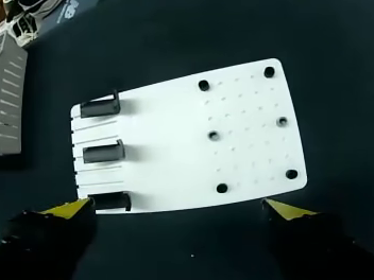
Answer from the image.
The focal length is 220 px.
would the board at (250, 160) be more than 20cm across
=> no
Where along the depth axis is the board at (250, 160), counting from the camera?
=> 24.0cm
